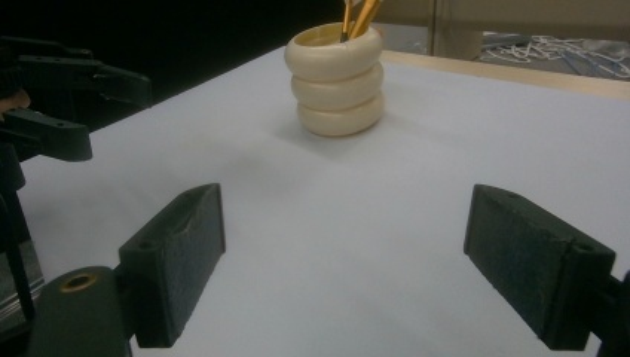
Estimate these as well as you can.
the cup physical width (mm) = 92
the cup distance to camera (mm) = 311
